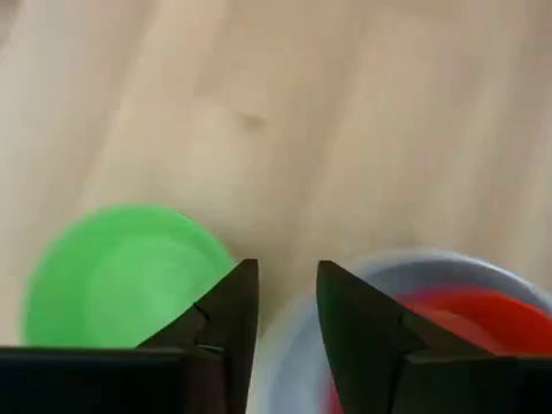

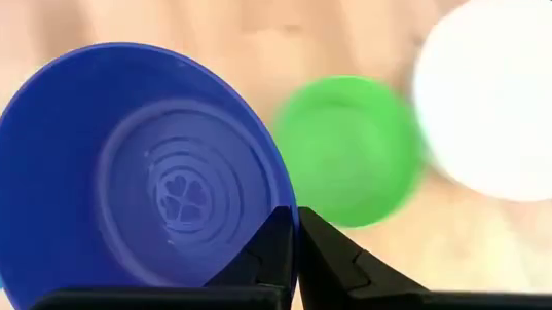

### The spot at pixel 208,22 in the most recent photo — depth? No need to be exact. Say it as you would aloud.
thirty-two centimetres

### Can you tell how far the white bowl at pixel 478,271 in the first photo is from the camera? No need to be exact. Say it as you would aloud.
twenty-one centimetres

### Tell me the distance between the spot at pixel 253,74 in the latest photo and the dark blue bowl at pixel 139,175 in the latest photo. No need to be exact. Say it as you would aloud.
twenty centimetres

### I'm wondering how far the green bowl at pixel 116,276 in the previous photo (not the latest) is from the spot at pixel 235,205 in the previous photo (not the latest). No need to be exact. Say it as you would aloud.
nine centimetres

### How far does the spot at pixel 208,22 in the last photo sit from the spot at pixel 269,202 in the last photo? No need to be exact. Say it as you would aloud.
twenty-four centimetres

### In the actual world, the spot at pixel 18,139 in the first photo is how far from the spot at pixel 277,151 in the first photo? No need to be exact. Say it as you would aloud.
eighteen centimetres

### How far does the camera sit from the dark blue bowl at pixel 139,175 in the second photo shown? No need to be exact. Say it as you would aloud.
fourteen centimetres

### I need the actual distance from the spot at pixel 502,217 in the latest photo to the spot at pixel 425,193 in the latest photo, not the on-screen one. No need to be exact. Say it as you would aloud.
eight centimetres

